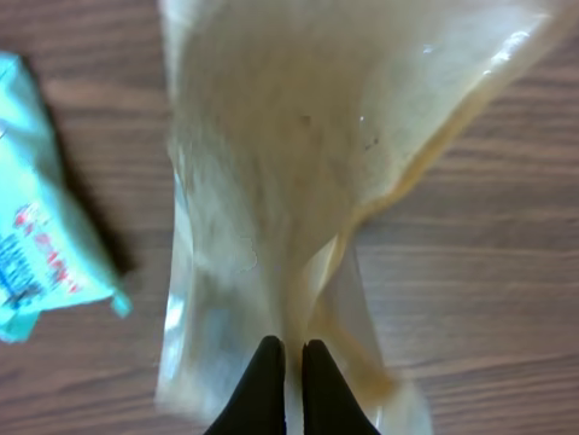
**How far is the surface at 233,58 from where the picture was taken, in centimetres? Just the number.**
16.2

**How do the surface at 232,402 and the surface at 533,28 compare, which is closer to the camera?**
surface at 232,402

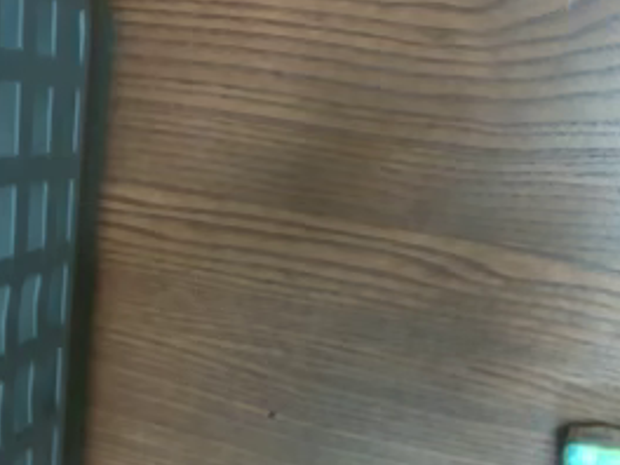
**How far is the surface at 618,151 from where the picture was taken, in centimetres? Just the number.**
30.6

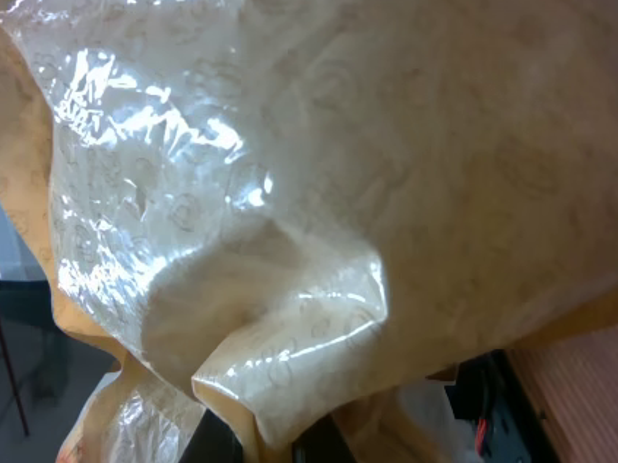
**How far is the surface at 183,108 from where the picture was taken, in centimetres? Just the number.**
8.2

